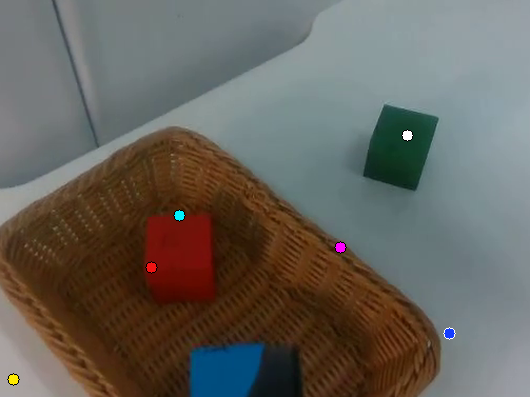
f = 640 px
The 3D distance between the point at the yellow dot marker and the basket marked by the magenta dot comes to 25.6 centimetres.
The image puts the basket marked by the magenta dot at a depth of 46.8 centimetres.
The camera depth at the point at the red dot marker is 45.8 centimetres.
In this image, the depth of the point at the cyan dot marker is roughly 48.5 centimetres.
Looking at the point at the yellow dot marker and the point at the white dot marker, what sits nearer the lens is the point at the yellow dot marker.
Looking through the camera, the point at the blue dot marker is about 49.7 centimetres away.
